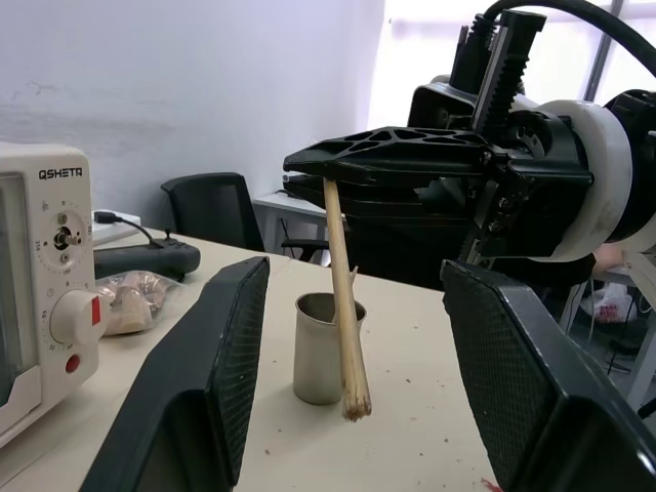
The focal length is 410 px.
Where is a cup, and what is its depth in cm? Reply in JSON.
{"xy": [321, 349], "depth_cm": 35.1}
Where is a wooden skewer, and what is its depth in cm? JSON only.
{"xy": [344, 313], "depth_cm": 9.5}
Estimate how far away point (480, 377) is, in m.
0.08
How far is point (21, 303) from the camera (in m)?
0.25
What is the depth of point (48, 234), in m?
0.26
